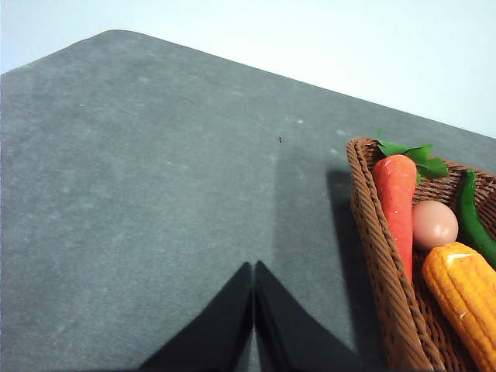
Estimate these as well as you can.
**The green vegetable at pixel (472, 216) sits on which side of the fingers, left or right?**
From what I can see, right.

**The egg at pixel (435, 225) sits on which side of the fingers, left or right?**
From what I can see, right.

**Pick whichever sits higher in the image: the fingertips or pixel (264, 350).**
The fingertips are higher in the image.

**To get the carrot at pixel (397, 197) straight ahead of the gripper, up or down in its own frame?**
For pointing at the carrot at pixel (397, 197), the required vertical shift in the gripper's own frame is down.

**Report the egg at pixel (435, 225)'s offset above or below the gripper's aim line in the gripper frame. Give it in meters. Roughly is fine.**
The up/down move of the end effector in its own frame that lines it up with the egg at pixel (435, 225) is 0.07 m down.

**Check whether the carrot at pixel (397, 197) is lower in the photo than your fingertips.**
Nope.

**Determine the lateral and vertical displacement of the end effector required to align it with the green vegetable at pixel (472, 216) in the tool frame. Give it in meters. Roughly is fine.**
It's 0.22 m right and 0.09 m down in the gripper's frame.

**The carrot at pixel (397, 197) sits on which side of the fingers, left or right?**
From what I can see, right.

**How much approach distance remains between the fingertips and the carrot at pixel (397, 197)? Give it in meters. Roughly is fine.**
Estimated 0.20 m.

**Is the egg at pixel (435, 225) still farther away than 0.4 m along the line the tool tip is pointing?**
Nope.

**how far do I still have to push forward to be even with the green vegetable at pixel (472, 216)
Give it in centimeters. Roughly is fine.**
Roughly 22 cm ahead of the tips.

